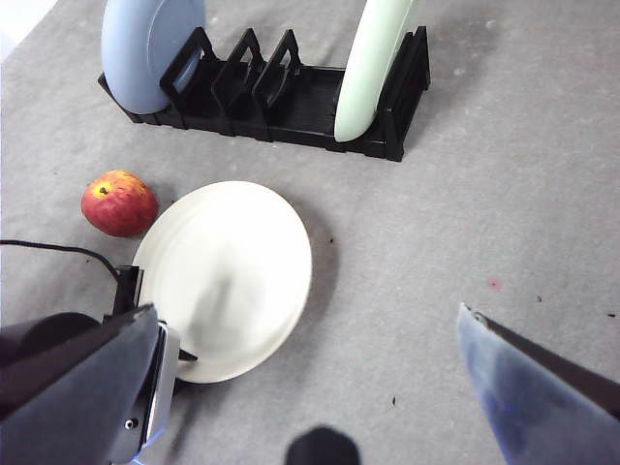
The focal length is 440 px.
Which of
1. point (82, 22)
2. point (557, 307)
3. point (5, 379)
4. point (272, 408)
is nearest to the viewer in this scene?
point (5, 379)

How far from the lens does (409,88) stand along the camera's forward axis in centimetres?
45.7

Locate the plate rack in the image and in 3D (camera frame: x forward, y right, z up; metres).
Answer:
(291, 96), at (0.556, -0.034, 0.172)

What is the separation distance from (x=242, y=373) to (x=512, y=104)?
0.39m

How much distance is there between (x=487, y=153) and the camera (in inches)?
17.66

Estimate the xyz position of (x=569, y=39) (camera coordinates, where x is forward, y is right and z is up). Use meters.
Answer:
(0.490, 0.281, 0.215)

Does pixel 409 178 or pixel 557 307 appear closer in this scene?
pixel 557 307

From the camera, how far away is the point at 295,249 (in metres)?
0.45

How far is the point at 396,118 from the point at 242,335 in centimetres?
26.2

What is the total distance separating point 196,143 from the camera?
57.2cm

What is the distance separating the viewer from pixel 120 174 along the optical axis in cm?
49.2

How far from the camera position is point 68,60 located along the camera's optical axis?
756 mm

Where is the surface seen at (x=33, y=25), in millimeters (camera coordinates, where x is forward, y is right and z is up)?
(861, -562, 407)

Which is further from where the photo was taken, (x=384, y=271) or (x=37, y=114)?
(x=37, y=114)

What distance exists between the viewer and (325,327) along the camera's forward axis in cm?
40.6

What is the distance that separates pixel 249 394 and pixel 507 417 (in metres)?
0.32

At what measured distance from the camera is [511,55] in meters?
0.50

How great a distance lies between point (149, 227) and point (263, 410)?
0.26 meters
